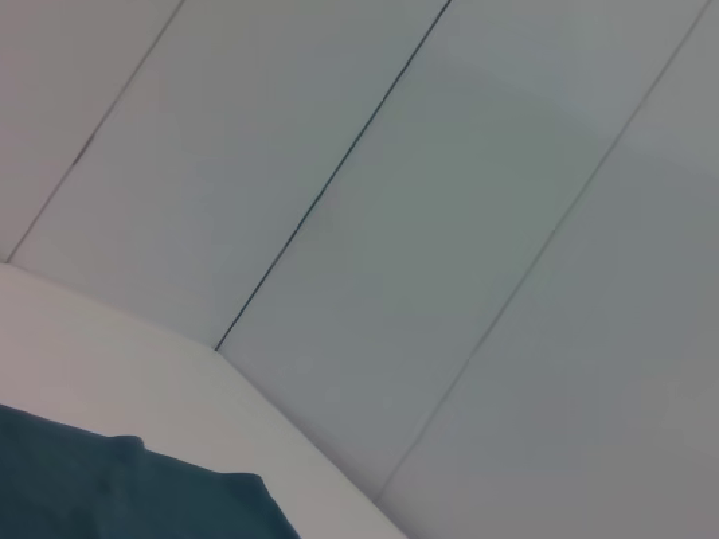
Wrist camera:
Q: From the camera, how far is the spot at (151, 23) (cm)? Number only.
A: 101.3
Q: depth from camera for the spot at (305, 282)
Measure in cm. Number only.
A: 126.1
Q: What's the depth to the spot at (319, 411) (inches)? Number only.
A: 46.4
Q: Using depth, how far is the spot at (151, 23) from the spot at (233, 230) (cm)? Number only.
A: 32.9
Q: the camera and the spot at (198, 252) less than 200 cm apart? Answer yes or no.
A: Yes.
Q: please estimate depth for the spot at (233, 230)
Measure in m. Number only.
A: 1.223
